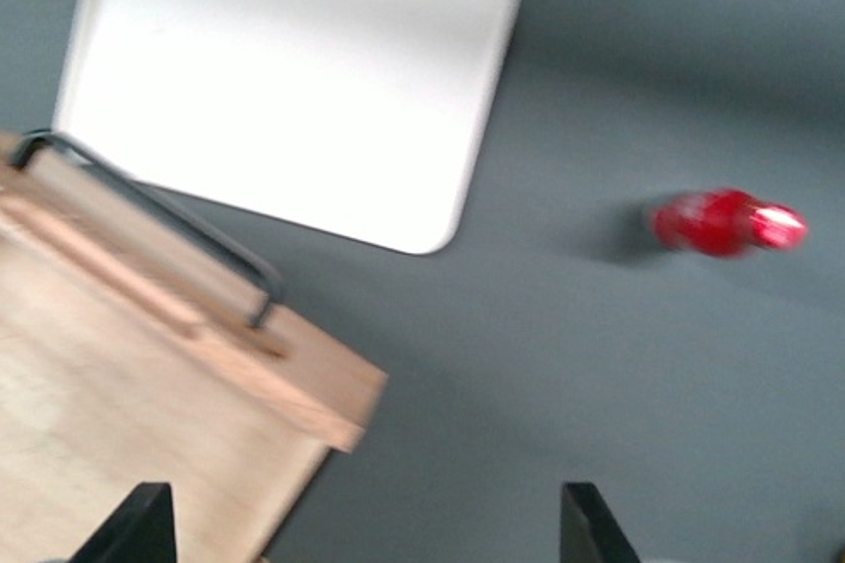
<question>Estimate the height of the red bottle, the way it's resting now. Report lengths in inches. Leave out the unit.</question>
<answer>7.3</answer>
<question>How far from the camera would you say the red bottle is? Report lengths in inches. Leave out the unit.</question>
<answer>18.0</answer>
